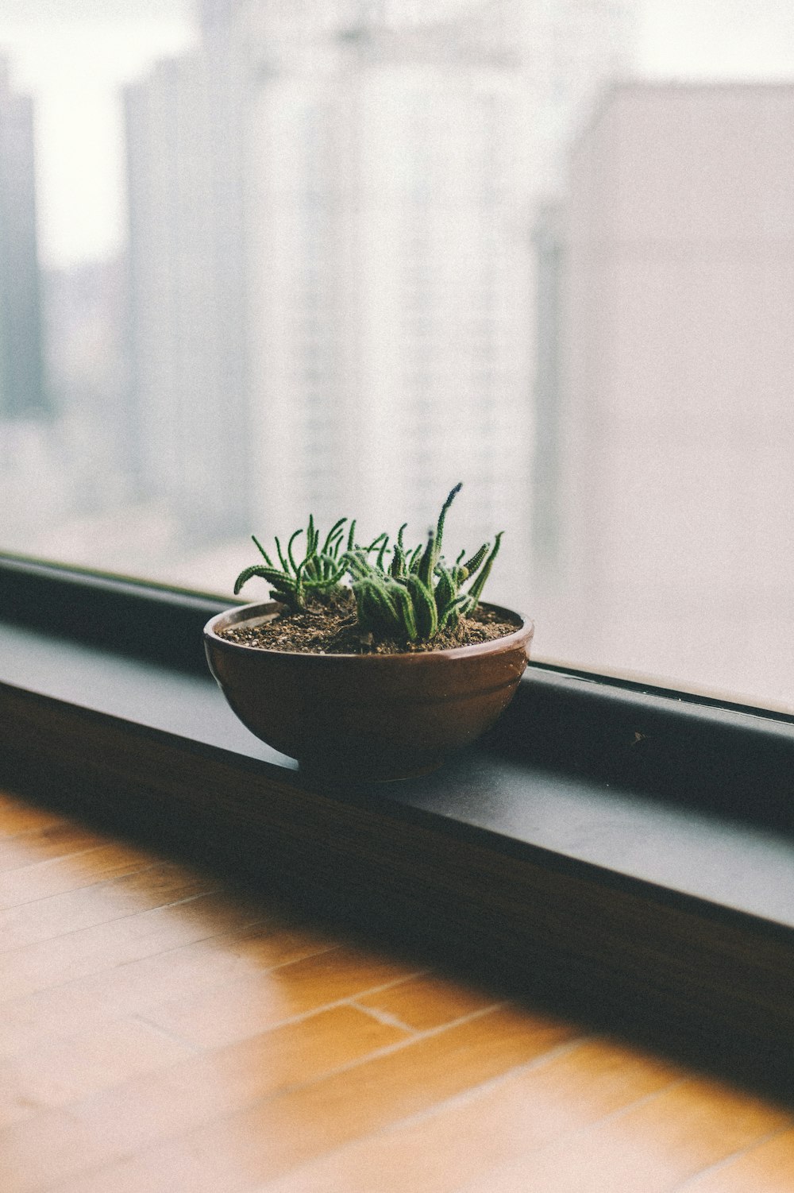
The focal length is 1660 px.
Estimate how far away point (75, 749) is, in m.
1.035
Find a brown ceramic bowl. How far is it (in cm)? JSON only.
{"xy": [366, 696], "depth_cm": 79.8}
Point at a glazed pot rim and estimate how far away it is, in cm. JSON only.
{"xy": [368, 658], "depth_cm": 79.1}
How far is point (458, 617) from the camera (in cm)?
83.7
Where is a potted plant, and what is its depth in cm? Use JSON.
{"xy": [368, 651], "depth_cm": 81.0}
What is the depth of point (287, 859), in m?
0.896
